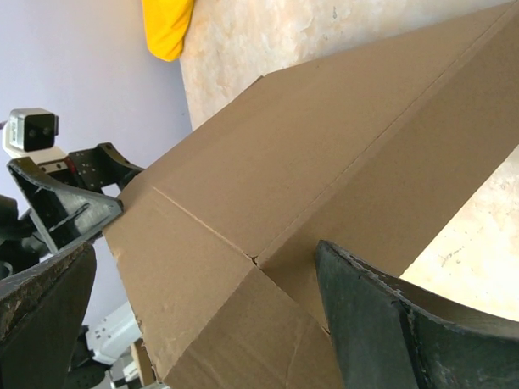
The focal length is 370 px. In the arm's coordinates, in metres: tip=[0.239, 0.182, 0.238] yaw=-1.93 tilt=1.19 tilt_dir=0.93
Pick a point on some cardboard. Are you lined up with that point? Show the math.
Cardboard: pixel (353, 148)
Going straight down, the gripper lands at: (250, 233)
Gap right in the picture ≈ -0.005 m (measured parallel to the ground, though from here the point appears right of the landing spot)
Gap up in the picture ≈ 0.028 m
Picture right, in the arm's axes = (cos(yaw), sin(yaw)) = (cos(-1.93), sin(-1.93)) = (-0.352, -0.936)
Picture up, in the arm's axes = (-sin(yaw), cos(yaw)) = (0.936, -0.352)
Move = gap right × picture right + gap up × picture up = -0.005 × (-0.352, -0.936) + 0.028 × (0.936, -0.352) = (0.028, -0.005) m
New position = tip + move = (0.239, 0.182) + (0.028, -0.005) = (0.267, 0.177) m
Distance to move = √(0.028² + (-0.005)²) = 0.028 m
Lined up (within 0.02 m)? 0.028 ≥ 0.02, so no
